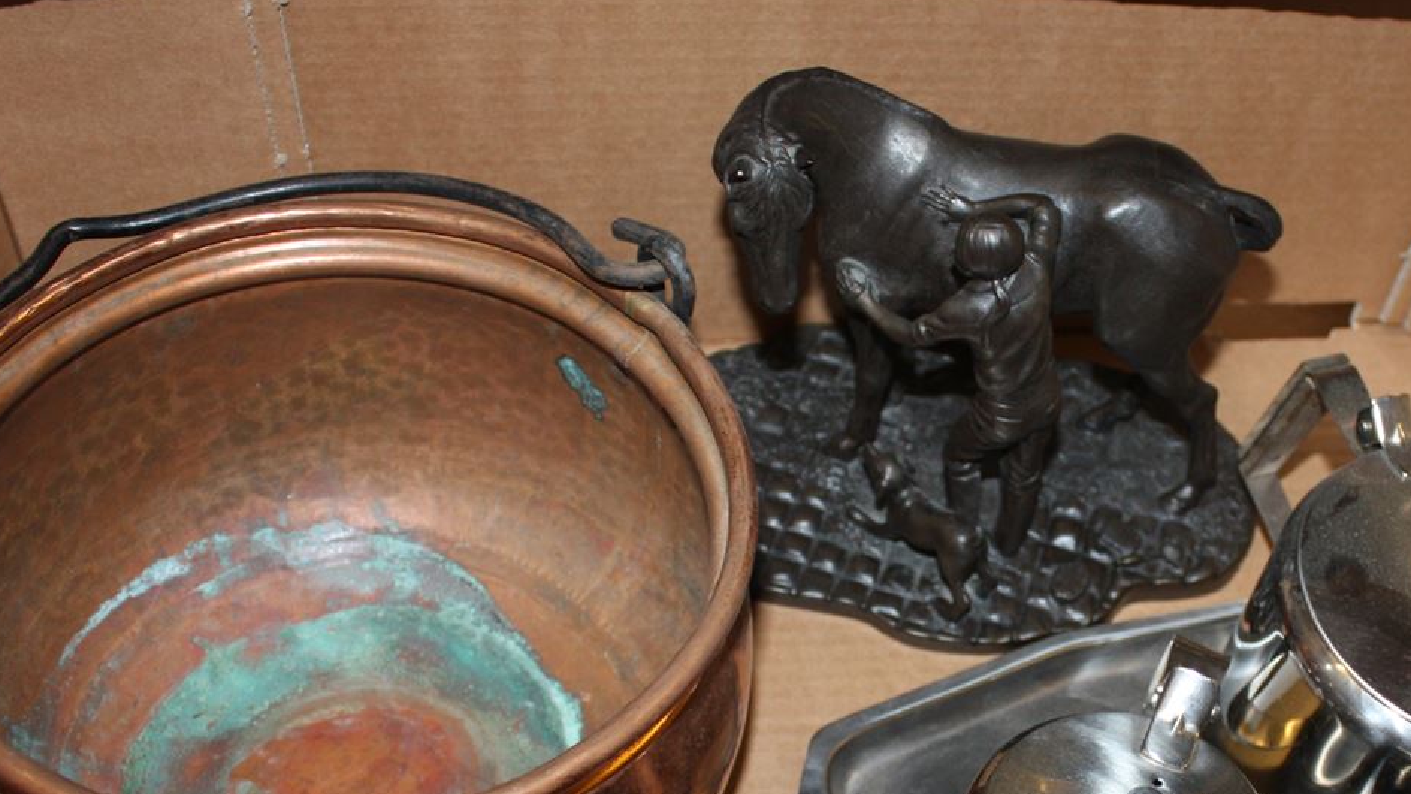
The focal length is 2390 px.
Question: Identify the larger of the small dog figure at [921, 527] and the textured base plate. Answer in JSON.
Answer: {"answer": "textured base plate"}

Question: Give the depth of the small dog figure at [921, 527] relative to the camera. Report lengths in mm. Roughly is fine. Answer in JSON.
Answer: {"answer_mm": 803}

